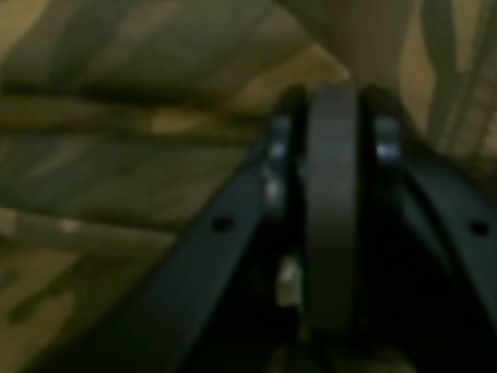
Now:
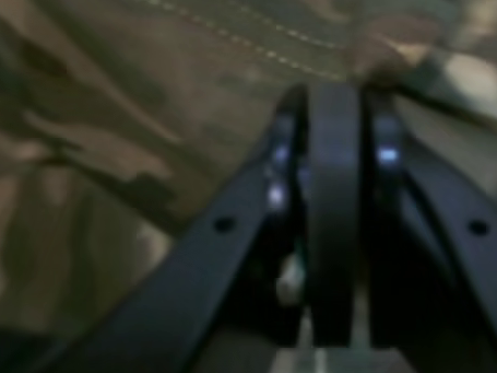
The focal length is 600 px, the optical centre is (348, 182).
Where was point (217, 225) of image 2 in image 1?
on the gripper
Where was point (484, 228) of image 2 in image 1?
on the gripper
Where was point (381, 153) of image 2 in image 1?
on the gripper
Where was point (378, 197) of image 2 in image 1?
on the gripper
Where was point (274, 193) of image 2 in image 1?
on the gripper
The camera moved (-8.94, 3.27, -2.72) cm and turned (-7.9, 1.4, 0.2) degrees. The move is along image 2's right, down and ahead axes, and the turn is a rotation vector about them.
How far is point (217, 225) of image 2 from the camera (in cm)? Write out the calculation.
Same point in image 1: it moves with the camera, so can't triangulate
Depth by eye: about 8.5 cm
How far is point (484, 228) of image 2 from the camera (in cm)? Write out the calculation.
Same point in image 1: it moves with the camera, so can't triangulate
Depth by eye: about 8.3 cm
